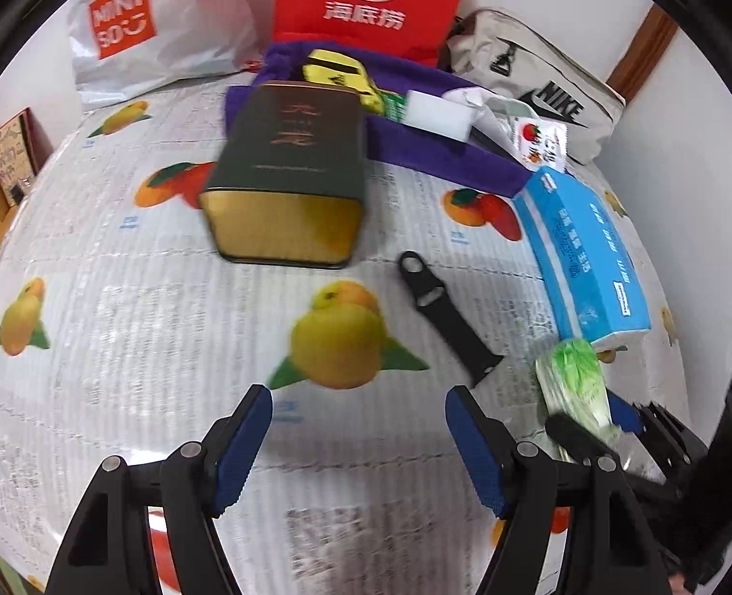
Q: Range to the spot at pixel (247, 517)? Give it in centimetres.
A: 10.6
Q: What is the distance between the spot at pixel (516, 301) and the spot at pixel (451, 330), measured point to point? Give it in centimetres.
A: 6.8
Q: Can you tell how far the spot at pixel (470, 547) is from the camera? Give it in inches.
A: 4.7
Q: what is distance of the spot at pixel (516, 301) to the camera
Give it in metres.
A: 0.204
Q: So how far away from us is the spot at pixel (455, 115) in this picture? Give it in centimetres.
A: 18.6
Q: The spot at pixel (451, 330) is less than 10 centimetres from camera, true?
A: nope
